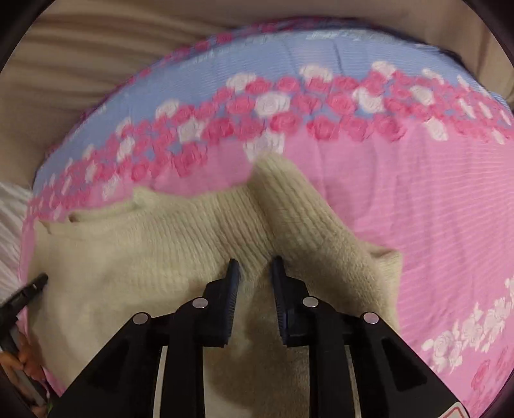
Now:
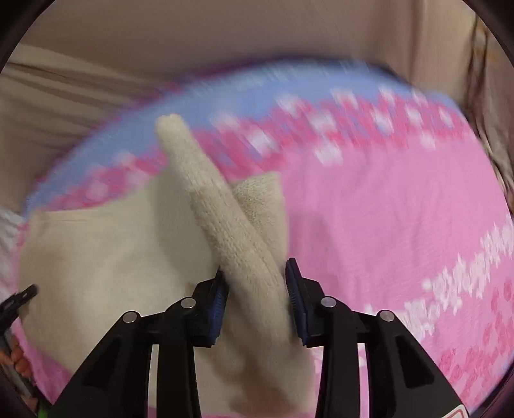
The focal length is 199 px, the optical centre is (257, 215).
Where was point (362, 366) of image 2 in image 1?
[459, 365]
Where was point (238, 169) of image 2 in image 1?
[352, 129]
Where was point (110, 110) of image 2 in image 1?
[141, 63]
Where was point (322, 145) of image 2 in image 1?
[430, 121]
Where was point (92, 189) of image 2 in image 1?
[117, 147]
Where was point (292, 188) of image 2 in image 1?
[418, 163]
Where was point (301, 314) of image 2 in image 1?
on the gripper
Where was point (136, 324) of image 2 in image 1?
on the gripper
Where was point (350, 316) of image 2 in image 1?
on the gripper
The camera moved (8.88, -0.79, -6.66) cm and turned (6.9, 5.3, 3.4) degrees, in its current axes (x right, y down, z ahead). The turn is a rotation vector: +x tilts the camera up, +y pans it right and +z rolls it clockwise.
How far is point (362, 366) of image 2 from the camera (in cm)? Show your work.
Match in image 1: (459, 365)
Lens distortion: too large to triangulate
Depth ≈ 12.6 cm
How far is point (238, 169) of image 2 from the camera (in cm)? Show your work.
Match in image 1: (352, 129)
Lens distortion: too large to triangulate
Depth ≈ 23.3 cm
